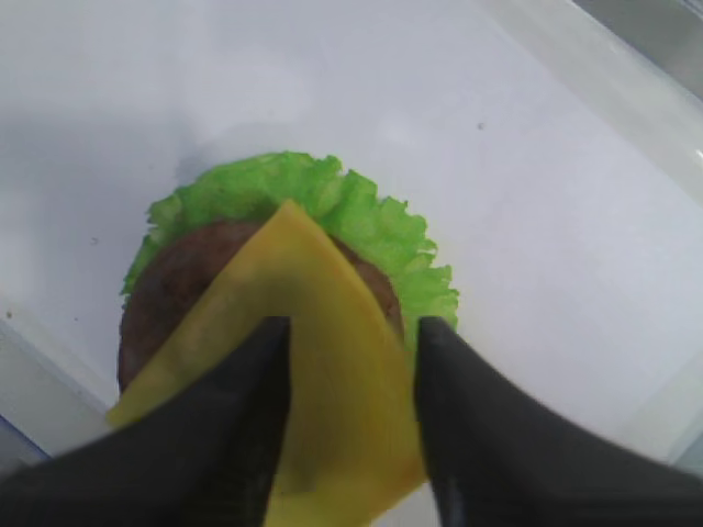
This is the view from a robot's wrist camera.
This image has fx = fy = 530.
Of the point at (492, 135) and the point at (287, 367), the more distant from the viewpoint is the point at (492, 135).
Comparing the point at (256, 278) and the point at (73, 422), the smaller distance from the camera belongs to the point at (256, 278).
The range from the camera to the point at (52, 36) is 205 millimetres.
From the viewpoint of this photo, the point at (677, 280) is 190 millimetres away.
